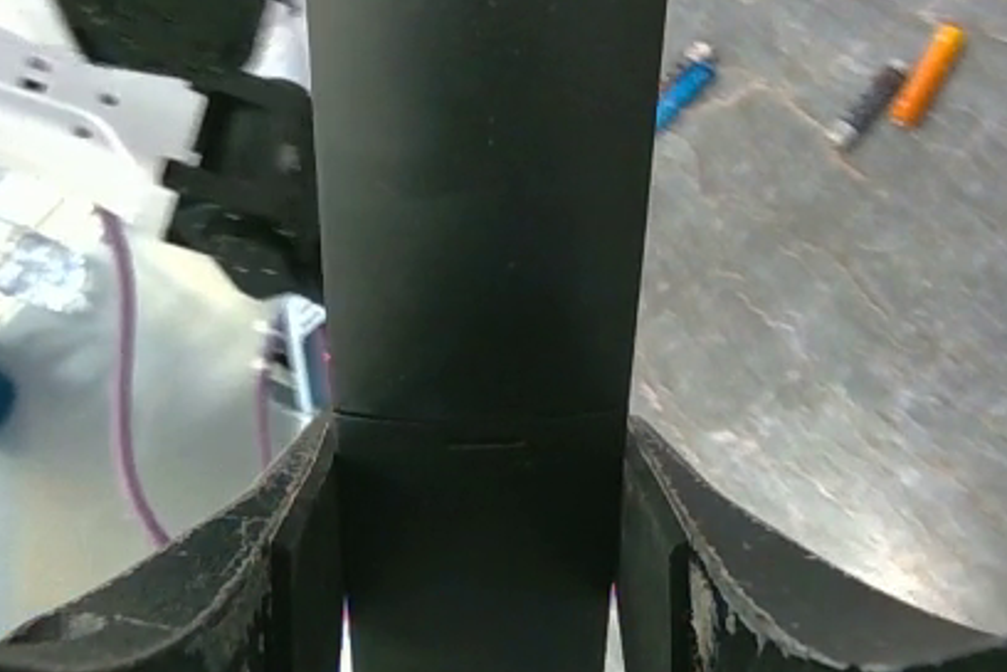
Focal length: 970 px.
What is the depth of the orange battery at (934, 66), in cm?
38.3
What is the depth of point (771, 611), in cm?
7.6
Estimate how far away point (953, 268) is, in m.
0.353
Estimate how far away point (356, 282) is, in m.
0.112
